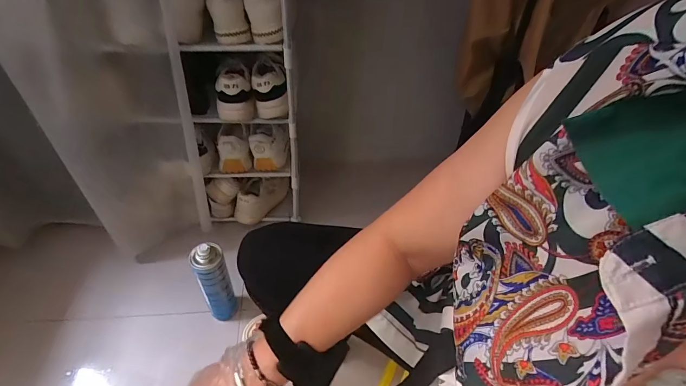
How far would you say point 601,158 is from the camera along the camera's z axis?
16.2 centimetres

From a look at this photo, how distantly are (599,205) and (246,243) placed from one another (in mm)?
427

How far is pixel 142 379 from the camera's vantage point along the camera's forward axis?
72.5 centimetres

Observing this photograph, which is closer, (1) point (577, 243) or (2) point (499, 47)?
(1) point (577, 243)

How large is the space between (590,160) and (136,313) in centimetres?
93.2

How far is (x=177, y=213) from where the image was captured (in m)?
0.877

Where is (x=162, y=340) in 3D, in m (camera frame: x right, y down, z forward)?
(-0.405, 0.330, 0.778)

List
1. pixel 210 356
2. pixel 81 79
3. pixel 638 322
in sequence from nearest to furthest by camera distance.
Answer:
pixel 638 322 → pixel 81 79 → pixel 210 356

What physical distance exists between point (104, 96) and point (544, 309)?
779 mm

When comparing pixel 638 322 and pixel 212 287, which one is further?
pixel 212 287

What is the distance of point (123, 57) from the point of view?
0.629 m

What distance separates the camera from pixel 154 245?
34.45 inches

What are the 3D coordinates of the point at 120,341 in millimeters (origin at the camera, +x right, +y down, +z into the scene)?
(-490, 328, 764)

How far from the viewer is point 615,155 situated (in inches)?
6.20

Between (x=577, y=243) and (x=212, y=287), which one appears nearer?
(x=577, y=243)

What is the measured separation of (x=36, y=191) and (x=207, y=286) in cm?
49.4

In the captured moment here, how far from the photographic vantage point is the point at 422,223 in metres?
0.317

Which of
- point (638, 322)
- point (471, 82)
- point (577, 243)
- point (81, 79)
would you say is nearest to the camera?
point (638, 322)

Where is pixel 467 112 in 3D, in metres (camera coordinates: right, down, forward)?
(0.334, -0.215, 0.926)

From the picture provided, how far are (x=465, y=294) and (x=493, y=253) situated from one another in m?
0.039

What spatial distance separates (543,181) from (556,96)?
0.051 m

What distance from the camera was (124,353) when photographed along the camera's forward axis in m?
0.750

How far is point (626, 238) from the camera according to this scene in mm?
146
